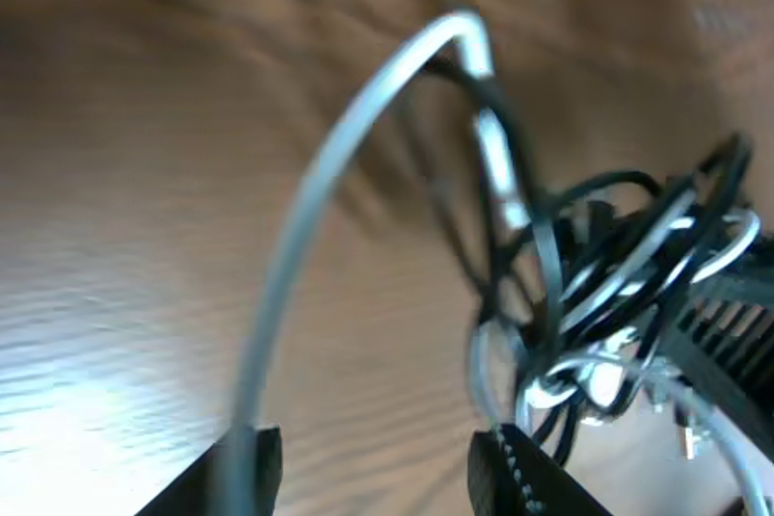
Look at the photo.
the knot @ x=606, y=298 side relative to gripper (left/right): right
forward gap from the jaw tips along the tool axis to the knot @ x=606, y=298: 0.069 m
